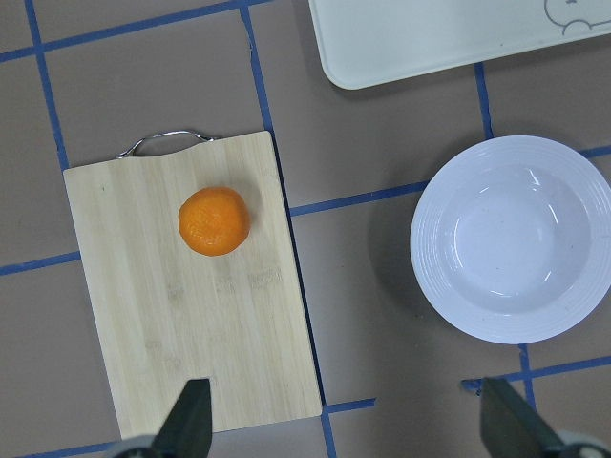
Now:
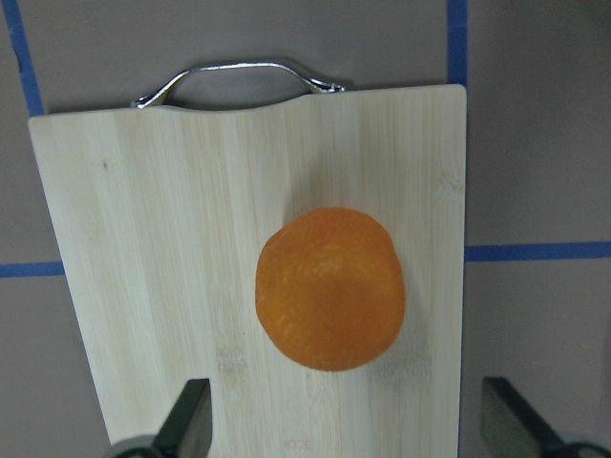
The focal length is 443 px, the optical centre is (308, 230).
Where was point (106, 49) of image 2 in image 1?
[103, 134]
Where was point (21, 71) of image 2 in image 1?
[59, 149]
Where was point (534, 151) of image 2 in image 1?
[306, 157]
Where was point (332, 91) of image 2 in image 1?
[211, 140]
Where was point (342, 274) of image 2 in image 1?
[213, 202]
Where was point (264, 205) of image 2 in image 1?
[185, 198]
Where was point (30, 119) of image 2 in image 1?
[63, 171]
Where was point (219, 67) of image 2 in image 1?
[158, 135]
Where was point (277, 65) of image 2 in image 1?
[186, 131]
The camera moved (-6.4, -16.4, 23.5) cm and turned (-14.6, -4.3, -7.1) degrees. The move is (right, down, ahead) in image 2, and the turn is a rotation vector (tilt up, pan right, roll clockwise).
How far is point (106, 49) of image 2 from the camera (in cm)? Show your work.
In image 1: (103, 134)
Lens distortion: small
Corrected for the turn = (103, 134) rotated by (14.6, 4.3, 7.1) degrees = (145, -14)
Shift in y = -14 − 49 = -63 px
Pixels from centre = -14 − 230 = -244 px
Depth = (focal length × move down − pixels from centre × move ahead) ÷ shift = (443 × (-16.4) − (-244) × 23.5) ÷ (-63) = (-7265.2 − (-5734)) ÷ (-63) = -1531.2 ÷ (-63) = 24.3 cm
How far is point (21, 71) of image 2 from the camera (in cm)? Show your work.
In image 1: (59, 149)
Lens distortion: small
Corrected for the turn = (59, 149) rotated by (14.6, 4.3, 7.1) degrees = (100, -1)
Shift in x = 100 − 21 = 79 px
Pixels from centre = 100 − 308 = -208 px
Depth = (focal length × move right − pixels from centre × move ahead) ÷ shift = (443 × (-6.4) − (-208) × 23.5) ÷ 79 = (-2835.2 − (-4888)) ÷ 79 = 2052.8 ÷ 79 = 26.0 cm
